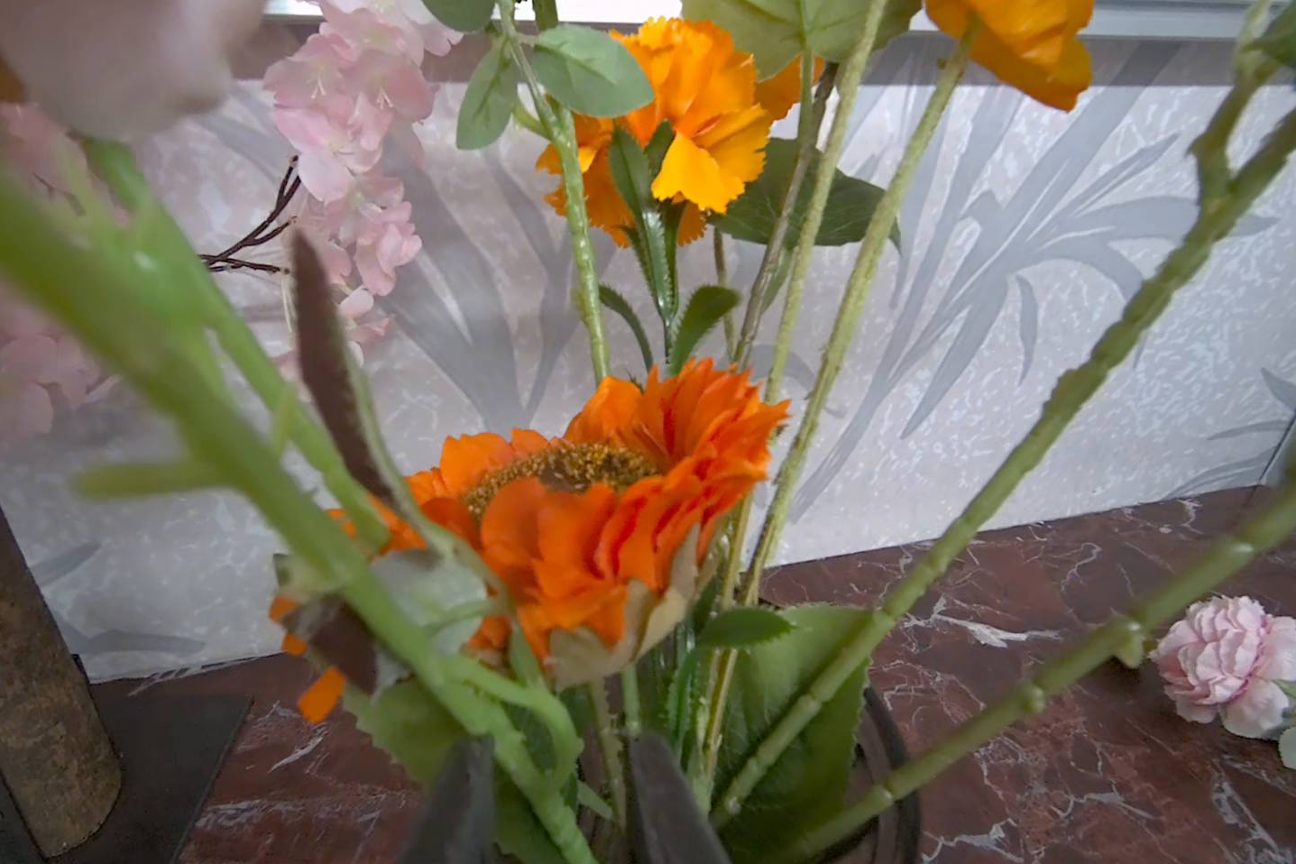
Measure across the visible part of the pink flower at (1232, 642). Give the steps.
True span ≈ 7.3 cm
Edge pixels: (1205, 722), (1248, 598)
Apparent span = √((1248 − 1205)² + (722 − 598)²) = 131 px
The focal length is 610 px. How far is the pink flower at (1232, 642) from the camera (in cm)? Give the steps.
Depth = focal length × true span ÷ apparent span = 610 × 7.3 ÷ 131 = 34.0 cm
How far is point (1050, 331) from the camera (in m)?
0.52
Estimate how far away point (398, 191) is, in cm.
27.9
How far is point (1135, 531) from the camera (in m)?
0.56
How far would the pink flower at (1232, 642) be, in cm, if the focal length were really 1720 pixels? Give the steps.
Depth = focal length × true span ÷ apparent span = 1720 × 7.3 ÷ 131 = 95.8 cm
